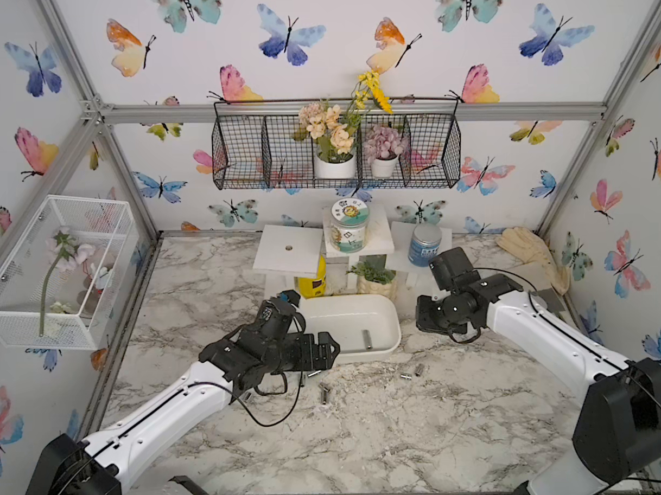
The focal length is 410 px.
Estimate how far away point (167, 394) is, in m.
0.507
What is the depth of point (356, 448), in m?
0.849
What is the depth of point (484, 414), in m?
0.891
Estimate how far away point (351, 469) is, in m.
0.822
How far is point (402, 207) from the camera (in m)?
1.212
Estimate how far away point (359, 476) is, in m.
0.815
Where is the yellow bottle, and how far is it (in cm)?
(316, 287), 102.4 cm
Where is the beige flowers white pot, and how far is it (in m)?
(335, 152), 0.844 m
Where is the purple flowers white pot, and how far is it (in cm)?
(382, 146), 91.2 cm
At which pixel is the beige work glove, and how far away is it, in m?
(524, 242), 1.205 m
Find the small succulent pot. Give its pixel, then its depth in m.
(371, 281), 0.995 m
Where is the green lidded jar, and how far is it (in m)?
(349, 216), 0.829 m
